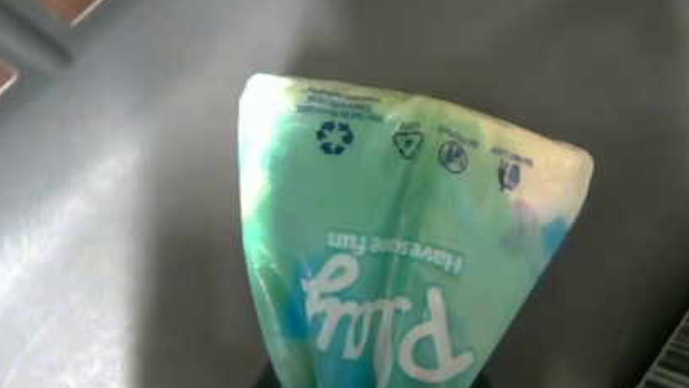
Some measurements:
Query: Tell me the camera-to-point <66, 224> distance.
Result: Depth: 102 millimetres.
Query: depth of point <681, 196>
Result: Maybe 115 millimetres.
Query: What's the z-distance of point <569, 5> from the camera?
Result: Somewhere near 116 millimetres.
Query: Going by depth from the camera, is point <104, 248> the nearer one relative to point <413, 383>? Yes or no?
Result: No
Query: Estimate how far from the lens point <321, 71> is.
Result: Looks like 109 millimetres.
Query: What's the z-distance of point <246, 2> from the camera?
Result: The depth is 108 millimetres.
